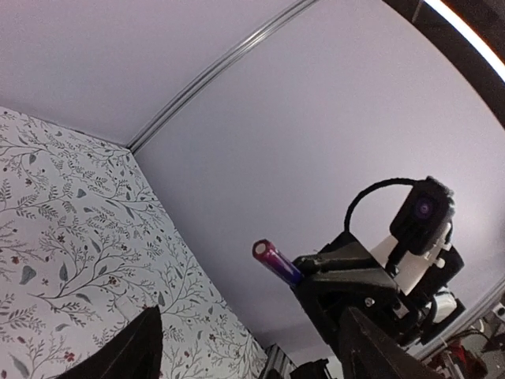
Along the tool's up/down axis, how far is the slim purple cylindrical battery at pixel [265, 253] from the gripper's pointing line? In centimetres, please. Round it. Reply in plain English. Moving 1 cm up aligns it.
How far ahead of the fingertips is the slim purple cylindrical battery at pixel [265, 253], measured along the gripper's pointing direction? In centimetres, please. Round it. Reply in plain English. It's 3 cm.
